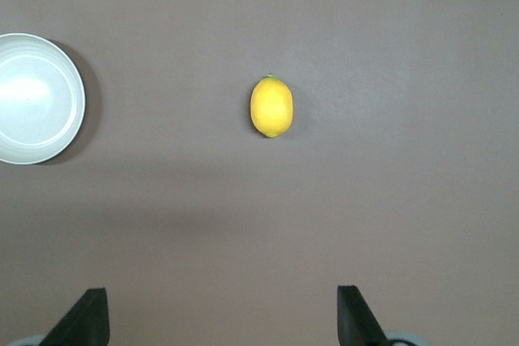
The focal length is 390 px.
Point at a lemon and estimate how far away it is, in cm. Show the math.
Position in the image: (272, 103)
Edges: (272, 75), (272, 136)
Size in pixels = 136 − 75 = 61 px
Actual size ≈ 9.0 cm
Distance from the camera = focal length × actual size / size in pixels = 390 × 9.0 / 61 = 57.5 cm
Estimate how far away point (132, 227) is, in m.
0.623
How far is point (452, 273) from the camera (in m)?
0.622
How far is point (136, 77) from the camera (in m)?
0.603
